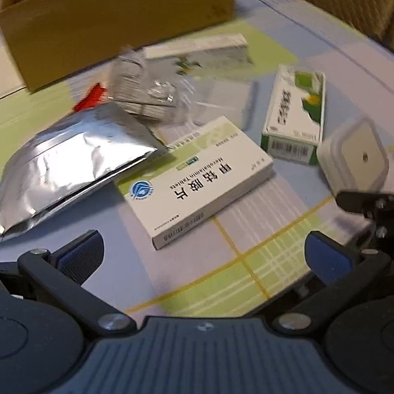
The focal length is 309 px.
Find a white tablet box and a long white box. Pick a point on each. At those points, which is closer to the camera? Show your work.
White tablet box: at (200, 179), depth ≈ 24.8 cm
Long white box: at (203, 55), depth ≈ 35.7 cm
Depths: 24.8 < 35.7
Answer: white tablet box
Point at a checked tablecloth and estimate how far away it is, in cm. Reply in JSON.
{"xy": [243, 226], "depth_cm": 24.8}
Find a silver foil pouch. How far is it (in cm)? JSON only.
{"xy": [66, 164], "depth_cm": 23.8}
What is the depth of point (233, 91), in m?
0.355
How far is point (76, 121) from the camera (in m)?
0.256
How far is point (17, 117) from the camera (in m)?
0.344
